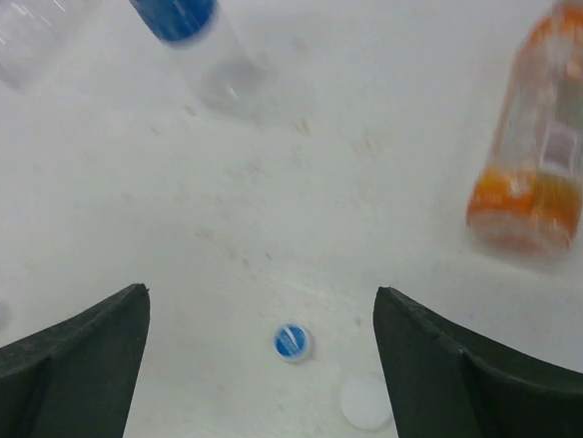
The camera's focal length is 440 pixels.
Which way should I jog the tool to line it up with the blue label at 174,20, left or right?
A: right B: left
B
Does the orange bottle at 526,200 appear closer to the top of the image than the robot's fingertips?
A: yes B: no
A
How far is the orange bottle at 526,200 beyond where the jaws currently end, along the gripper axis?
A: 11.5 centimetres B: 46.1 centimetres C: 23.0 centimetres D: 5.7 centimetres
A
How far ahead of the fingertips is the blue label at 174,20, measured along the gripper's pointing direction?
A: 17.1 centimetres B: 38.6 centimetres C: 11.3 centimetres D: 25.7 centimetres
D
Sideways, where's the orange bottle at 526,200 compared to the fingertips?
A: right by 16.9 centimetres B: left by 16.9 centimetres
A
